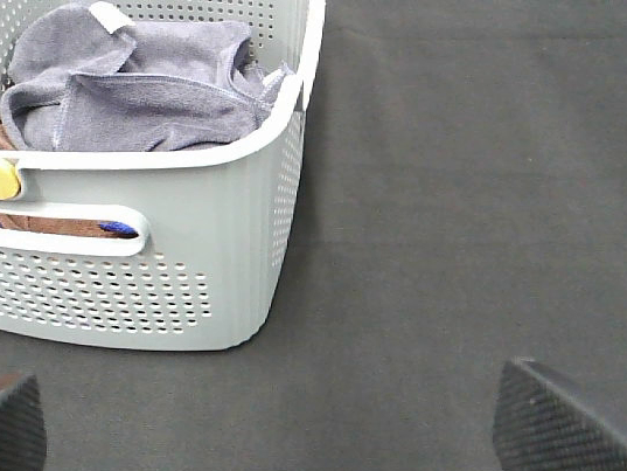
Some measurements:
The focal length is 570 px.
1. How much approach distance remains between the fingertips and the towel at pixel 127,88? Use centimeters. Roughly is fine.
35cm
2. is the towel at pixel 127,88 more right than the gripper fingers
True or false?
false
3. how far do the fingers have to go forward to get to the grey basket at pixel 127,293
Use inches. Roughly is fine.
8in
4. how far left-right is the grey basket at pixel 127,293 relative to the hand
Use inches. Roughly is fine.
3in to the left
